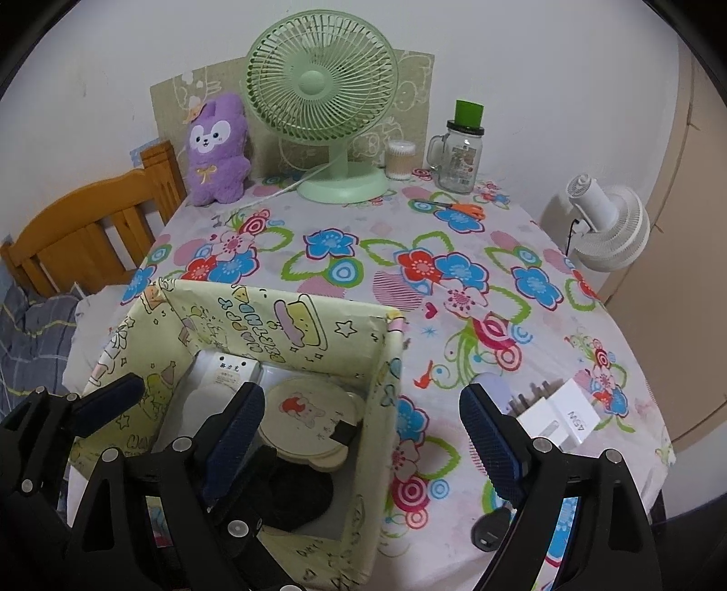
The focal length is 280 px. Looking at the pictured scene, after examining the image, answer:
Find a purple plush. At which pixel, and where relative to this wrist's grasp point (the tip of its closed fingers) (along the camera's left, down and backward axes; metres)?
(218,145), offset (0.259, -0.335, -0.262)

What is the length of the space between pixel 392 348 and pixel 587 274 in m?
1.299

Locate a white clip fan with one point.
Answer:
(609, 222)

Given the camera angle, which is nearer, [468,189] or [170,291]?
[170,291]

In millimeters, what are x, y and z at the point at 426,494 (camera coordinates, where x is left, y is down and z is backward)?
(-49, 137, -173)

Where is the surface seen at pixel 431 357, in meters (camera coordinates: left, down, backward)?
(-0.066, 0.043, -0.254)

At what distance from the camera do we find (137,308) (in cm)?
16.1

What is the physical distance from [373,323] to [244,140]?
1.554 ft

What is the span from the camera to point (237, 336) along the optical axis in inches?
7.86

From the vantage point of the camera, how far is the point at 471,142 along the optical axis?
41.5cm

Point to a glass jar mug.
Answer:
(459,154)

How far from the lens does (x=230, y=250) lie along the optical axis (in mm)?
362

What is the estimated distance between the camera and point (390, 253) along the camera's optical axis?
0.354m

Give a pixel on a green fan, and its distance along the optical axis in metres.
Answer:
[322, 86], 0.265 metres

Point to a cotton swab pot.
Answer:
[400, 159]

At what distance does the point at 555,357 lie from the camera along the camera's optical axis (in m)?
0.250

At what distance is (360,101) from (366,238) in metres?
0.196

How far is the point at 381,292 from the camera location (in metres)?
0.307

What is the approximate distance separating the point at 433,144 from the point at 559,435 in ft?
1.984

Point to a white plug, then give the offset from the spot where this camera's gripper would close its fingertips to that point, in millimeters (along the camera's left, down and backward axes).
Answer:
(559, 418), offset (-168, 55, -53)

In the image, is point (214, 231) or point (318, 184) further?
point (318, 184)

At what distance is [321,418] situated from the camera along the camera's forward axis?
184 millimetres

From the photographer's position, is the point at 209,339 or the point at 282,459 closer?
the point at 282,459
